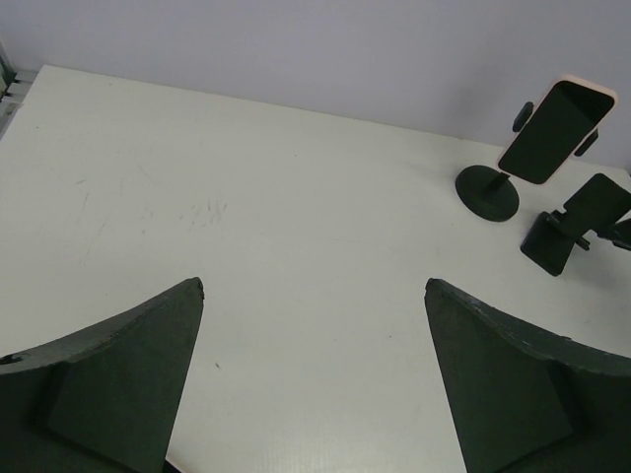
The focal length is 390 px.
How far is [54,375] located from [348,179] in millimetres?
541

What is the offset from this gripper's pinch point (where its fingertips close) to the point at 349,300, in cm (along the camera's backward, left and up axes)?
(-33.1, -4.1, -5.4)

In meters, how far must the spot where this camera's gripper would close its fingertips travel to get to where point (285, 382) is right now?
0.293

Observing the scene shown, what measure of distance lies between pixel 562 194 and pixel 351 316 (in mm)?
506

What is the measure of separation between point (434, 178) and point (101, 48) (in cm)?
54.0

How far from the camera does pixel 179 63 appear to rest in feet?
1.879

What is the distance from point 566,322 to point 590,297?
3.12 inches

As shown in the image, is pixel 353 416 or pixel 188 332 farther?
pixel 353 416

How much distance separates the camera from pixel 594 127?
1.513 ft

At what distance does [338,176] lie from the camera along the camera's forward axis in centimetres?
58.6

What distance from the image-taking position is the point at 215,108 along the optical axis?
0.598 metres

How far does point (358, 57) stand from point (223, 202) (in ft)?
0.978

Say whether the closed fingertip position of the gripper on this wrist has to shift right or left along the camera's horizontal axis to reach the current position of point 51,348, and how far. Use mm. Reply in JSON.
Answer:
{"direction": "left", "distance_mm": 56}

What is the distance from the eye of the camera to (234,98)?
24.47 inches

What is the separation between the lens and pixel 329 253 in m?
0.509

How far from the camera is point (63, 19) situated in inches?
20.23

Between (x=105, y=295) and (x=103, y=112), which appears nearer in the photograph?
(x=105, y=295)

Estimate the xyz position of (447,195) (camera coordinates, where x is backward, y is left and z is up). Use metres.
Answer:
(-0.626, -0.210, 0.076)

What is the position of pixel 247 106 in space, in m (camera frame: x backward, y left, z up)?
(-0.617, 0.111, 0.217)

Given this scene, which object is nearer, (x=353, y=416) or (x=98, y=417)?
(x=98, y=417)

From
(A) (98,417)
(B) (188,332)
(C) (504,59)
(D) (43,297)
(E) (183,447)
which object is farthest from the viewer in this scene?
(C) (504,59)

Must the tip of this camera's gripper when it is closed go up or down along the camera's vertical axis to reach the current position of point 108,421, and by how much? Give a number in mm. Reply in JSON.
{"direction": "down", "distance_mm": 22}

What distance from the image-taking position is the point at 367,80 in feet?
1.998

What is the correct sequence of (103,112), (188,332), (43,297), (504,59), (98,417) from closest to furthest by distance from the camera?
(98,417) < (188,332) < (43,297) < (103,112) < (504,59)

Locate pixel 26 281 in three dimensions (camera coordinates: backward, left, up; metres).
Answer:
(-0.398, 0.303, -0.040)

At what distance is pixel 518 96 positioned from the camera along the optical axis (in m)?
0.645

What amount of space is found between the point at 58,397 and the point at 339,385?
0.384 metres
